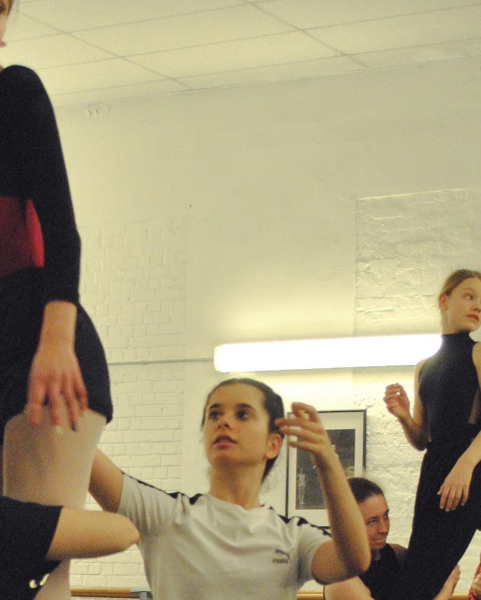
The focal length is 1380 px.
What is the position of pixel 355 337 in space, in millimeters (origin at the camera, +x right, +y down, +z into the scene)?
(776, 251, 9253)

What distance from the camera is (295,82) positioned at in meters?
9.81

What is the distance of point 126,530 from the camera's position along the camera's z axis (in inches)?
97.2

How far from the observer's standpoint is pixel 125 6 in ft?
28.0

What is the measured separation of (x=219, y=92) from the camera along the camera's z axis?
33.0 ft

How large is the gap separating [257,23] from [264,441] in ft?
18.9

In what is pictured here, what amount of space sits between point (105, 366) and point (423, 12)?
6.42 m

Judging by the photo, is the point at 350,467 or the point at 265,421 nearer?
the point at 265,421

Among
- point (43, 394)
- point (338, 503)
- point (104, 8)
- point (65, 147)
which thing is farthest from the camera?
point (65, 147)

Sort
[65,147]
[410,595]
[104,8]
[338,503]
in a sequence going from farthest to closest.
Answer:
[65,147]
[104,8]
[410,595]
[338,503]

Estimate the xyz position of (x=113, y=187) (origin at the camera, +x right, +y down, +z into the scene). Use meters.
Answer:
(-0.95, -0.84, 10.32)

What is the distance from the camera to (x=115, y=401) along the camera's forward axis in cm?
986

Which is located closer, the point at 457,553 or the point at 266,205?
the point at 457,553

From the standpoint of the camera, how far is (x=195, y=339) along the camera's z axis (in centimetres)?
991

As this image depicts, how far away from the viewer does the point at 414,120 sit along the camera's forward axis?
9284 mm

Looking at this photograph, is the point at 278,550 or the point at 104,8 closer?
the point at 278,550

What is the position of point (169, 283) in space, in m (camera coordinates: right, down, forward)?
(-0.51, -0.12, 10.05)

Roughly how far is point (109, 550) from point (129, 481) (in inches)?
35.4

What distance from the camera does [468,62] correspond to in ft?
30.1

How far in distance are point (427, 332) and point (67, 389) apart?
7.01 meters

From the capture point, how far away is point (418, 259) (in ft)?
30.0

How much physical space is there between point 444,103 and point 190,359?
255 cm

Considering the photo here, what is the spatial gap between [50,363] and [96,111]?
27.8 ft
